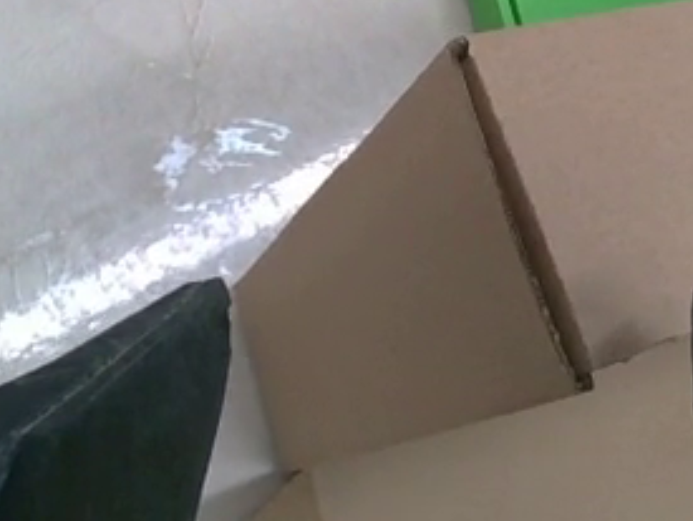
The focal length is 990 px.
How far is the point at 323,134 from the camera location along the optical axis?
345 mm

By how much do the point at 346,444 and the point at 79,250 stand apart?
108 mm

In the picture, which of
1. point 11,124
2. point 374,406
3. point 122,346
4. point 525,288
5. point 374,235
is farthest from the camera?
point 11,124

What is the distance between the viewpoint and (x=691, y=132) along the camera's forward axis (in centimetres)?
17.2

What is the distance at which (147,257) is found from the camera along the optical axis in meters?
0.320

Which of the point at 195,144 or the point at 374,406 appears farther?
the point at 195,144

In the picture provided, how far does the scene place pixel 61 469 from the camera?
3.91 inches

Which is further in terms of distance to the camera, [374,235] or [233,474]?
[233,474]

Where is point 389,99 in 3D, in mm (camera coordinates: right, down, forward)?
(16, -59, 356)

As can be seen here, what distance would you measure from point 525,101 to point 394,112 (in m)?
0.035

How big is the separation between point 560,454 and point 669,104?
0.680 feet

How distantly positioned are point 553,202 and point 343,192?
7.4cm

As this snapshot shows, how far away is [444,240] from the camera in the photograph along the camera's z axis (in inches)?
7.31

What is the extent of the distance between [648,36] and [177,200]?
18.6cm

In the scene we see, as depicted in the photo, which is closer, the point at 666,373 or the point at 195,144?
the point at 195,144

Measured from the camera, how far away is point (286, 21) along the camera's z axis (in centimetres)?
34.7

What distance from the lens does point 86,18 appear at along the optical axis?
1.067ft

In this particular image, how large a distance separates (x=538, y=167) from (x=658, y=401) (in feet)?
0.784

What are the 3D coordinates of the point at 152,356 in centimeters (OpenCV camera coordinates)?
(-2.2, 1.1, 12.2)

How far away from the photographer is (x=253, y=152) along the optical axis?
0.336 meters

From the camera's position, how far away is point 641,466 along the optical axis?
365 millimetres

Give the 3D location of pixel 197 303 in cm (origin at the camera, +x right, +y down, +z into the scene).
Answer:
(-2.0, 0.5, 14.0)

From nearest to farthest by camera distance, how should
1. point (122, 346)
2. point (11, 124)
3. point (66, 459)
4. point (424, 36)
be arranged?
point (66, 459) < point (122, 346) < point (11, 124) < point (424, 36)
